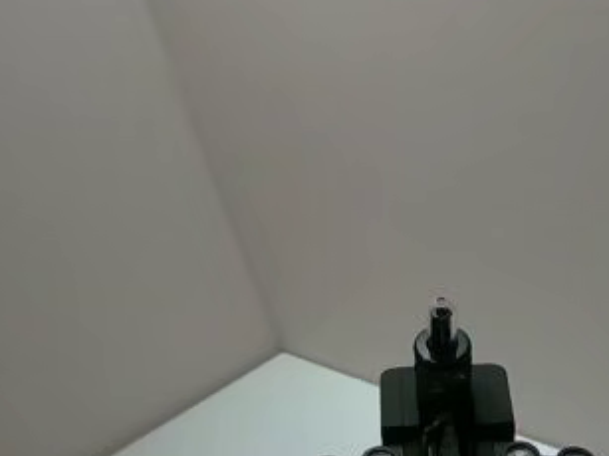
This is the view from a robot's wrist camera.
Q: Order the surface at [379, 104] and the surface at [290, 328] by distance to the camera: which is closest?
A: The surface at [379, 104]
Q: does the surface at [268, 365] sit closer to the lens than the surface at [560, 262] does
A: No
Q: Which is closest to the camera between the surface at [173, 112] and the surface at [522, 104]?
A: The surface at [522, 104]
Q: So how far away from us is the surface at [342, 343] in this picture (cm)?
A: 87.1 centimetres
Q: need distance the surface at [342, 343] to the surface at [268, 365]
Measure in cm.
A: 14.8 centimetres
